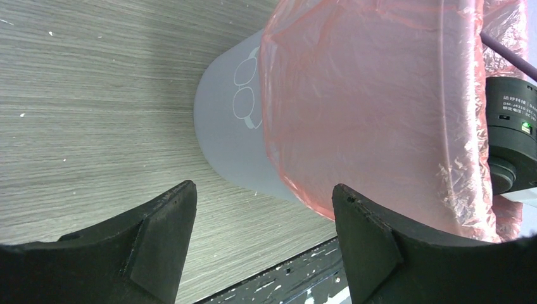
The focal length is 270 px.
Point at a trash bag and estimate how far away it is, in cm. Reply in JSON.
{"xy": [375, 69], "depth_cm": 14.6}
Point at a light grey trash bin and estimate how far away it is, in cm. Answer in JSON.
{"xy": [228, 116], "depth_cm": 26.8}
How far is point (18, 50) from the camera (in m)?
0.215
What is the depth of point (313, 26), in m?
0.173
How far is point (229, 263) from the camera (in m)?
0.356
